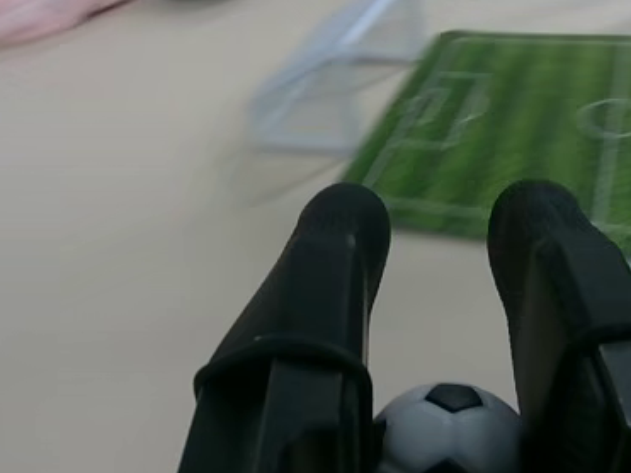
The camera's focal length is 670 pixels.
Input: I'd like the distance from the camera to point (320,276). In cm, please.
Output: 7.2 centimeters.
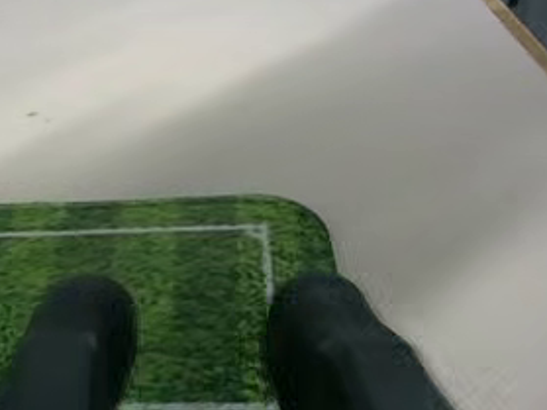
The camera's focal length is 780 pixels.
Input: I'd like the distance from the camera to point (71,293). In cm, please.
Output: 9.1 centimeters.
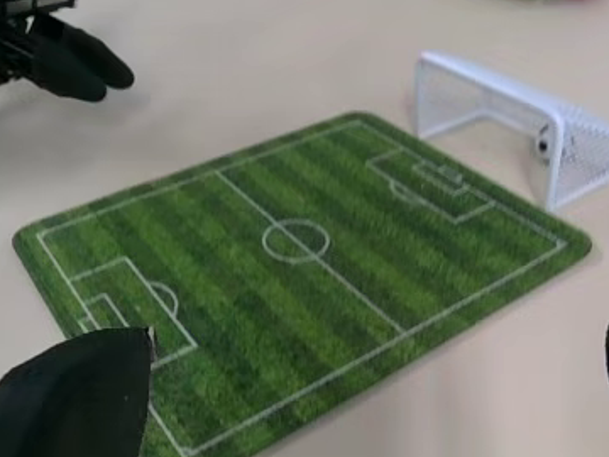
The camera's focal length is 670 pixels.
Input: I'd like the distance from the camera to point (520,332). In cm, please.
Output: 27.4 centimeters.
